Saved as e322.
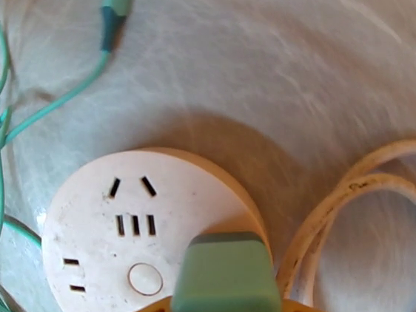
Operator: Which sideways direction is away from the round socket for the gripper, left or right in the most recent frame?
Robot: right
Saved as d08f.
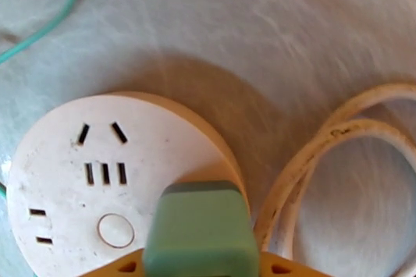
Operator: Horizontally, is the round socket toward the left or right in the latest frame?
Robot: left
